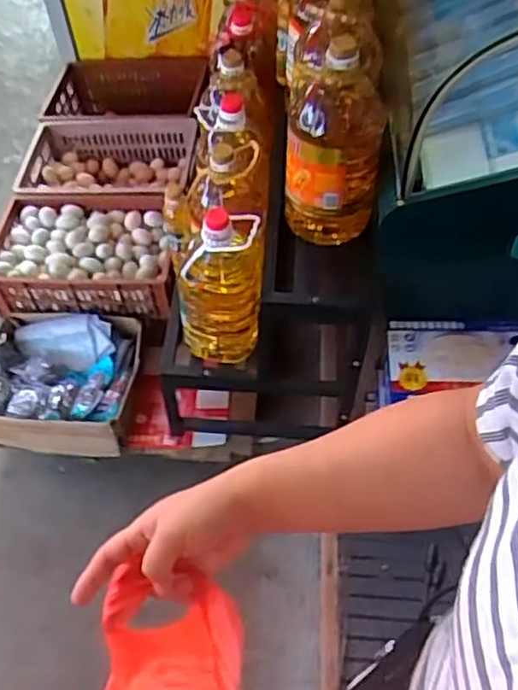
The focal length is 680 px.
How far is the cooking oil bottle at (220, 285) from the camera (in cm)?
128.3
